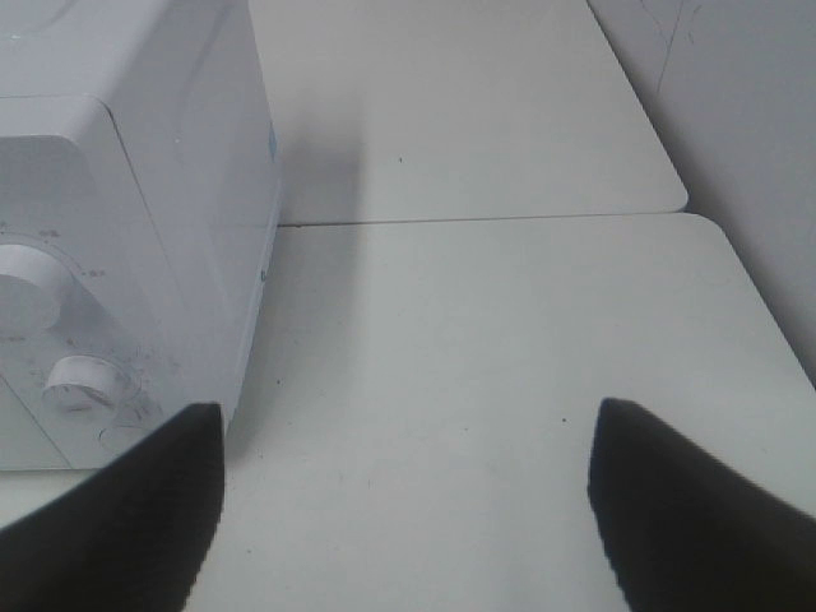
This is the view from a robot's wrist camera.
sideways offset of the round button at pixel x=35, y=283 from fingertips: left by 152 millimetres
the round button at pixel x=35, y=283 forward offset from fingertips along the gripper's axis: 151 millimetres
